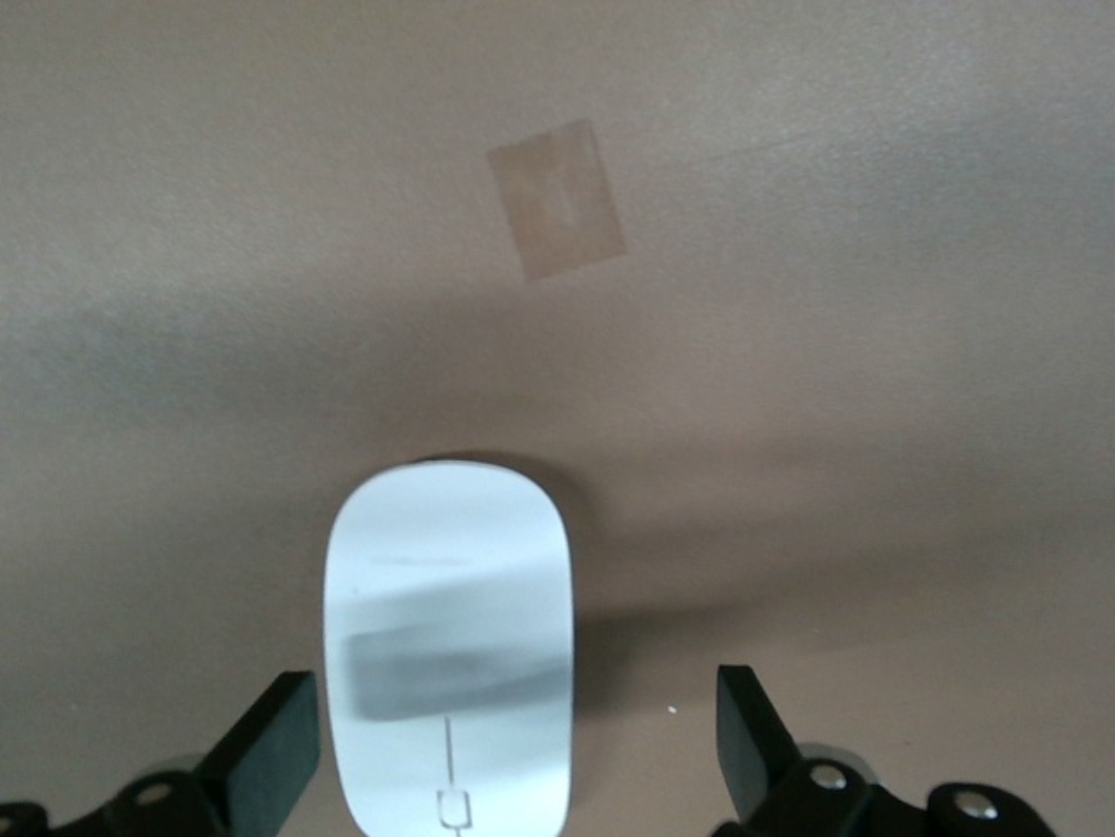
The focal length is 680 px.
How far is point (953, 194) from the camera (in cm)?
15.4
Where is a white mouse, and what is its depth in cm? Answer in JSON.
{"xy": [446, 565], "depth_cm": 15.9}
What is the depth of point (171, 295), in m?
0.160
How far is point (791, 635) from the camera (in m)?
0.181
